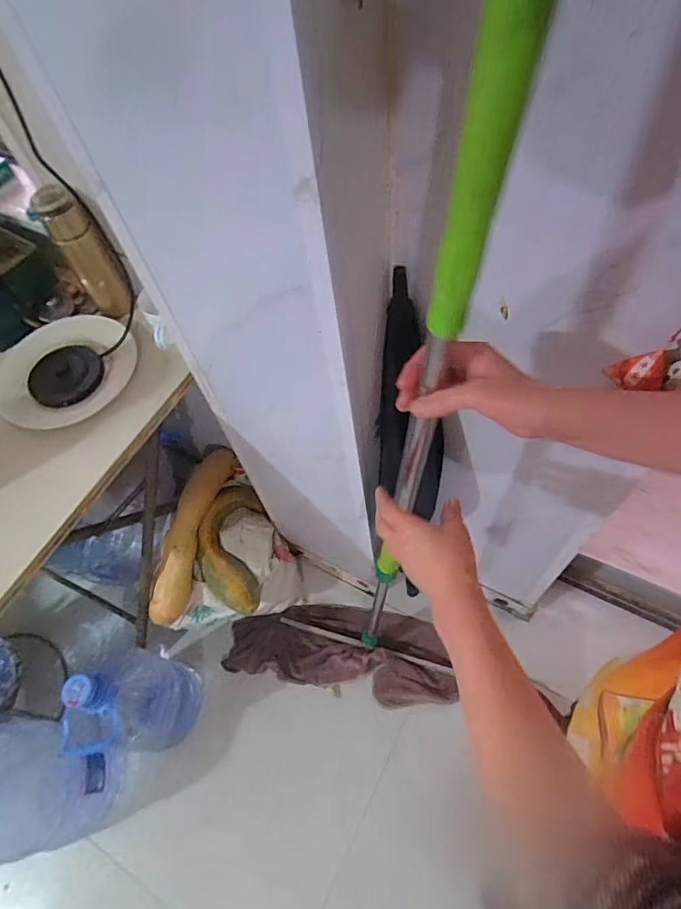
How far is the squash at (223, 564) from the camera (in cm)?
133.0
